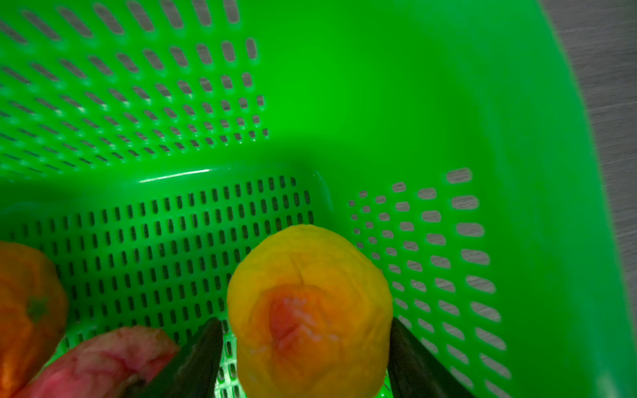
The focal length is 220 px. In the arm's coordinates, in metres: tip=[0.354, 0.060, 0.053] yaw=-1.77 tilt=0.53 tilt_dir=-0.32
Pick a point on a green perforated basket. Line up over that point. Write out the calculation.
Green perforated basket: at (516, 102)
Spot straight below the gripper: (309, 327)
Gap right in the image ≈ 0.039 m
Gap up in the image ≈ 0.067 m
Image right, in the arm's axes = (cos(yaw), sin(yaw)) = (cos(-1.77), sin(-1.77)) = (-0.198, -0.980)
Image up, in the arm's axes = (-sin(yaw), cos(yaw)) = (0.980, -0.198)
Move = gap right * image right + gap up * image up = 0.039 * (-0.198, -0.980) + 0.067 * (0.980, -0.198) = (0.058, -0.051) m
Goal = tip + move = (0.354, 0.060) + (0.058, -0.051) = (0.412, 0.009) m
Length of the move = sqrt(0.058^2 + (-0.051)^2) = 0.077 m
Lined up already (within 0.02 m)? 0.077 >= 0.02, so no
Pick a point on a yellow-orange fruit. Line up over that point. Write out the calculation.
Yellow-orange fruit: at (310, 303)
Spot straight below the gripper: (309, 327)
Gap right in the image ≈ -0.002 m
Gap up in the image ≈ 0.018 m
Image right, in the arm's axes = (cos(yaw), sin(yaw)) = (cos(-1.77), sin(-1.77)) = (-0.198, -0.980)
Image up, in the arm's axes = (-sin(yaw), cos(yaw)) = (0.980, -0.198)
Move = gap right * image right + gap up * image up = -0.002 * (-0.198, -0.980) + 0.018 * (0.980, -0.198) = (0.018, -0.002) m
Goal = tip + move = (0.354, 0.060) + (0.018, -0.002) = (0.372, 0.058) m
Length of the move = sqrt(0.018^2 + (-0.002)^2) = 0.018 m
Lined up already (within 0.02 m)? 0.018 < 0.02, so yes
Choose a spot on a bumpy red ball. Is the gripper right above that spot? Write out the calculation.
Bumpy red ball: at (103, 358)
Spot straight below the gripper: (309, 327)
Gap right in the image ≈ -0.076 m
Gap up in the image ≈ -0.004 m
Image right, in the arm's axes = (cos(yaw), sin(yaw)) = (cos(-1.77), sin(-1.77)) = (-0.198, -0.980)
Image up, in the arm's axes = (-sin(yaw), cos(yaw)) = (0.980, -0.198)
Move = gap right * image right + gap up * image up = -0.076 * (-0.198, -0.980) + (-0.004) * (0.980, -0.198) = (0.011, 0.075) m
Goal = tip + move = (0.354, 0.060) + (0.011, 0.075) = (0.365, 0.135) m
Length of the move = sqrt(0.011^2 + 0.075^2) = 0.076 m
Lined up (within 0.02 m)? 0.076 >= 0.02, so no
